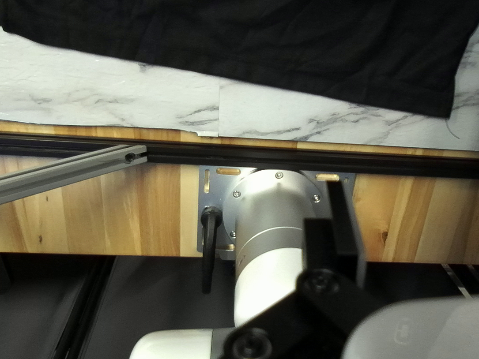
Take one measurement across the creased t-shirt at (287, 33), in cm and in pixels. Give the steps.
Physical size ≈ 46.1 cm
Endpoints: (14, 33), (471, 33)
Size in pixels = 471 − 14 = 457 px
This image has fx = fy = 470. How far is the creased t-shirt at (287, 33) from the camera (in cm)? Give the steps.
Depth = focal length × physical size ÷ size in pixels = 470 × 46.1 ÷ 457 = 47.4 cm
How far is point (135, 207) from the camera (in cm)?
56.2
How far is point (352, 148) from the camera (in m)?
0.55
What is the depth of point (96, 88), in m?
0.49
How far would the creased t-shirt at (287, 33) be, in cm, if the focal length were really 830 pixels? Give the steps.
Depth = focal length × physical size ÷ size in pixels = 830 × 46.1 ÷ 457 = 83.7 cm
